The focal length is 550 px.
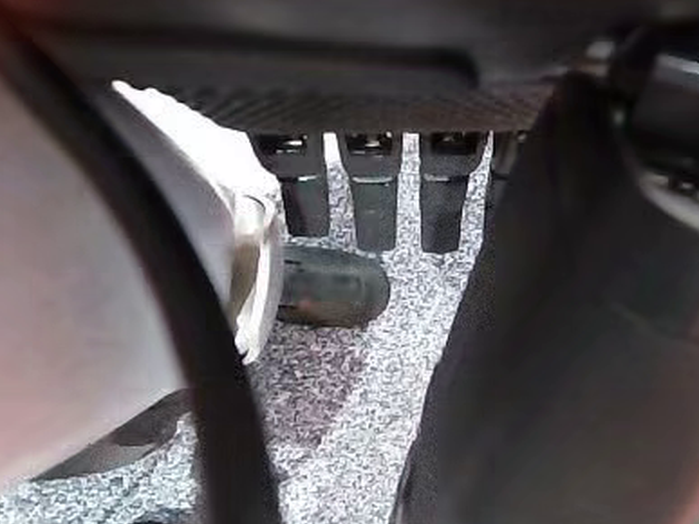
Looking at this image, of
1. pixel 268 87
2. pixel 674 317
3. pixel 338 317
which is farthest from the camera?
pixel 338 317

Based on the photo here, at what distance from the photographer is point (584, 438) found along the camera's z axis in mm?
64

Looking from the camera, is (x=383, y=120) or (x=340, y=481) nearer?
(x=383, y=120)

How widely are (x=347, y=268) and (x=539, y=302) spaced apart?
48.5 cm

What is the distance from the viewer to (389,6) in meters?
0.061

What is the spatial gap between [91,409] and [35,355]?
0.018 m

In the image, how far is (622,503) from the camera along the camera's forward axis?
68 mm

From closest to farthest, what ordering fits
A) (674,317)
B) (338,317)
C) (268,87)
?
(674,317)
(268,87)
(338,317)

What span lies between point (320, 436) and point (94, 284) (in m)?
0.514

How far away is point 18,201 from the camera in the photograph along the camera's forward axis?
0.250ft

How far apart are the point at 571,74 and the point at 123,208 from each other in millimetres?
60

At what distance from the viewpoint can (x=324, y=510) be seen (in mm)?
569

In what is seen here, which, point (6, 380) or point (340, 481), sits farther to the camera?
point (340, 481)

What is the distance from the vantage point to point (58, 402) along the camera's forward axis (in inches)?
3.62

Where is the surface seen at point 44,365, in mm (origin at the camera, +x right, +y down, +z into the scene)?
(-45, 15, 87)

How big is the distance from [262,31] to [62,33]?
0.080 feet

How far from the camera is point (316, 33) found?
64mm

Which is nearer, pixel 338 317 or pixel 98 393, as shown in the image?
pixel 98 393

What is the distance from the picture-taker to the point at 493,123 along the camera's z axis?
8.0 cm

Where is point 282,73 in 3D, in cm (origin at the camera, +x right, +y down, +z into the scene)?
(-0.8, -2.4, 7.1)

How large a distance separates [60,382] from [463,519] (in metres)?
0.066

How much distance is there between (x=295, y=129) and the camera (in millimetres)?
93

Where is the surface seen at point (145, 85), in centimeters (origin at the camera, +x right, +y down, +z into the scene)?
(-2.7, -2.3, 7.6)
